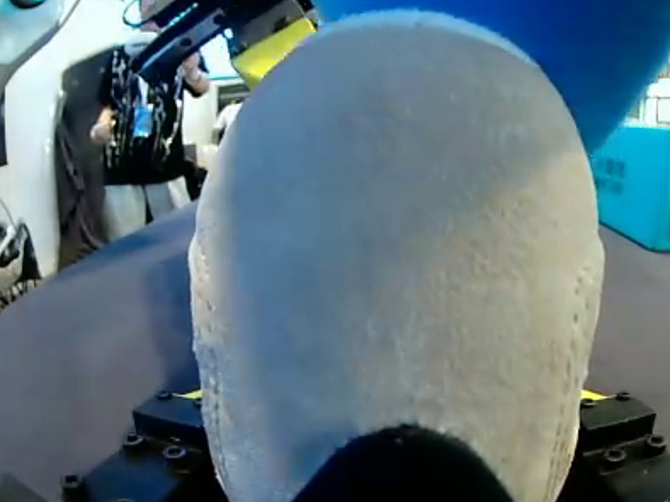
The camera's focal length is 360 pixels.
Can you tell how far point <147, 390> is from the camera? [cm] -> 15.0 centimetres
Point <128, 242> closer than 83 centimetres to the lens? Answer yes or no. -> yes
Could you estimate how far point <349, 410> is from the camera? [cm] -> 4.6 centimetres
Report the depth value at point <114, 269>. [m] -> 0.304 metres
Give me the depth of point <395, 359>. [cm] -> 4.5 centimetres
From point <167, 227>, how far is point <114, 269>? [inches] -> 6.0 inches
